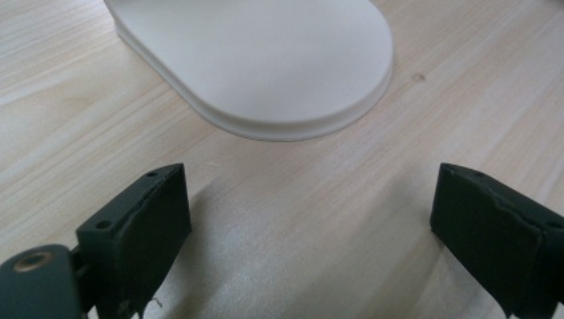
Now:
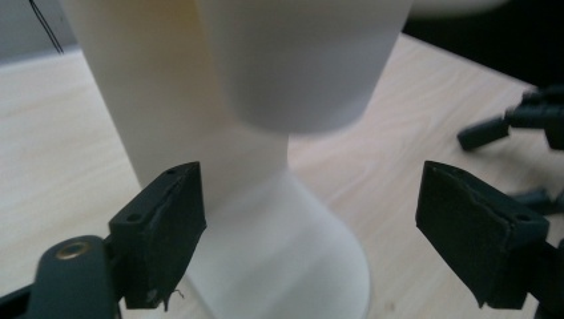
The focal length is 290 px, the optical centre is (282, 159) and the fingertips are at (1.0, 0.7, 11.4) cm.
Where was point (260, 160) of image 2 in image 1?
out of view
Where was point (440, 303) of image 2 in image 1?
[485, 72]
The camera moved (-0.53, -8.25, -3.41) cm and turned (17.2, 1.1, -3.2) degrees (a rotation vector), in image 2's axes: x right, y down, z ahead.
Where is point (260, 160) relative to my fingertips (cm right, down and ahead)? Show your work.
Match in image 1: out of view, so can't triangulate
Depth ≈ 22.0 cm
Right of the camera = (x − centre x) × depth ÷ focal length = (260 − 282) × 22.0 ÷ 290 = -1.7 cm
Down from the camera = (y − centre y) × depth ÷ focal length = (160 − 159) × 22.0 ÷ 290 = 0.1 cm
Offset = (right, down, depth) − fingertips = (-1.7, 0.1, 22.0) − (1.0, 0.7, 11.4) = (-2.7, -0.6, 10.6) cm
Is that point where the fingertips would close? no
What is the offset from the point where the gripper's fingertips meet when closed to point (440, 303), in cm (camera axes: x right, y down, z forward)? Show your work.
Match in image 1: (485, 72)
Lens distortion: small
With the camera's turn undone = (485, 72) rotated by (-17.2, -1.1, 3.2) degrees = (472, 173)
Shift in y = 173 − 303 = -130 px
Pixels from centre = 173 − 159 = 14 px
Depth = (focal length × move down − pixels from centre × move ahead) ÷ shift = (290 × (-8.25) − 14 × (-3.41)) ÷ (-130) = (-2392.5 − (-47.74)) ÷ (-130) = -2344.76 ÷ (-130) = 18.0 cm
Right of the camera ≈ 10.0 cm
Down from the camera ≈ 9.1 cm
Offset = (right, down, depth) − fingertips = (10.0, 9.1, 18.0) − (1.0, 0.7, 11.4) = (9.0, 8.4, 6.6) cm
Is that point where the fingertips would close? no
